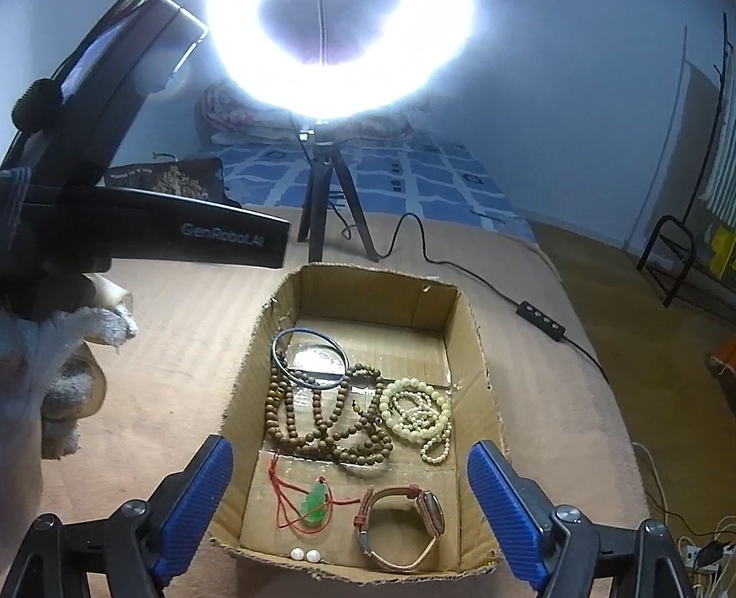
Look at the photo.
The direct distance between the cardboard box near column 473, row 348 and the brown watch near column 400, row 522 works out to 15 centimetres.
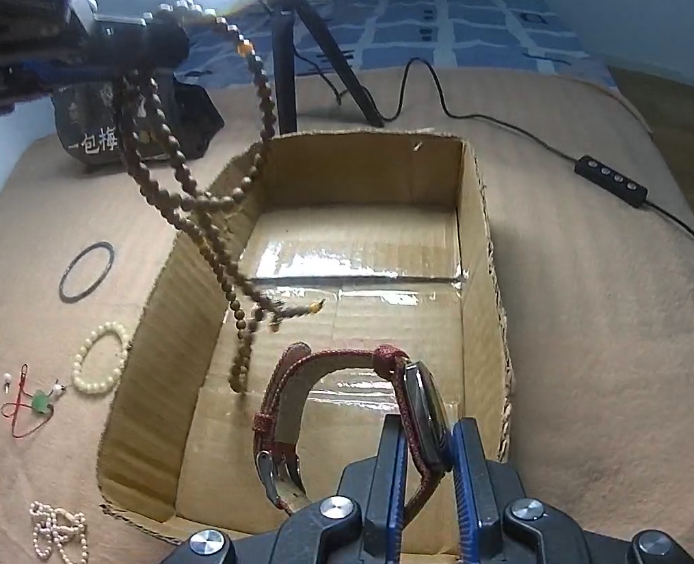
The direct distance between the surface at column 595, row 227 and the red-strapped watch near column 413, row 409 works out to 26 centimetres.
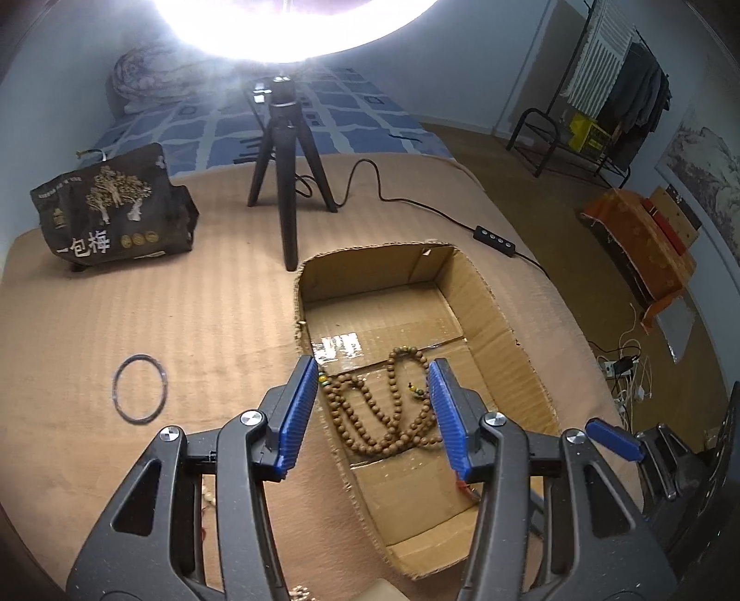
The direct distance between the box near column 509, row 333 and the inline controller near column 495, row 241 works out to 20 centimetres.
